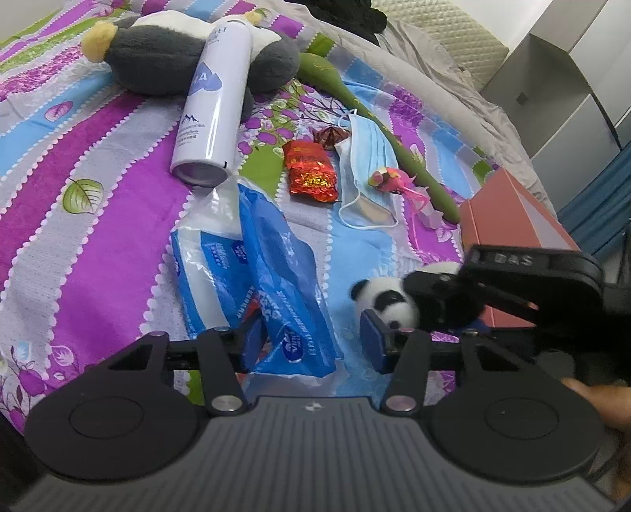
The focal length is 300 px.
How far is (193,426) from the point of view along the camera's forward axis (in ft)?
0.157

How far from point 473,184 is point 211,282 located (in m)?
0.596

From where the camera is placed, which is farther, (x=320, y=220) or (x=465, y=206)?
(x=465, y=206)

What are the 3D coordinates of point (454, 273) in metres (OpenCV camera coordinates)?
(0.098, 0.017, 0.191)

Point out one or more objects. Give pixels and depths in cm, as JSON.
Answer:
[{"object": "red foil packet", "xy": [312, 169], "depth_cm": 32.3}, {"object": "blue face mask", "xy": [367, 166], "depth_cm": 36.0}, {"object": "panda", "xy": [388, 300], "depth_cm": 20.9}, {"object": "white spray can", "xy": [213, 105], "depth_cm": 23.8}, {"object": "grey penguin plush", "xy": [170, 55], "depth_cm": 24.5}, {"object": "blue tissue pack", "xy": [275, 276], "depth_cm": 15.6}]

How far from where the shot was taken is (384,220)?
1.123 ft

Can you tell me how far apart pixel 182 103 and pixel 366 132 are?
0.833 ft

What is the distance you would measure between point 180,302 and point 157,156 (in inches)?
6.22

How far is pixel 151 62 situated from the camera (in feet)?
0.775

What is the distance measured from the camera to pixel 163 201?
0.220 m

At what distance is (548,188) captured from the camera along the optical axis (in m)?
1.709

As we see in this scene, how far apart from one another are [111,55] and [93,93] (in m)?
0.086

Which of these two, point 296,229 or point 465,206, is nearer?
point 296,229

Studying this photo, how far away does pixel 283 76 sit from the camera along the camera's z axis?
373mm

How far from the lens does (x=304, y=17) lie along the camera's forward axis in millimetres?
532

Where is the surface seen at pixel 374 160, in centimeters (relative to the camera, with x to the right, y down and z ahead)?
(7.7, -11.5, 37.0)

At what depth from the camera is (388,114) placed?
0.566m

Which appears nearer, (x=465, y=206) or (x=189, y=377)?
(x=189, y=377)
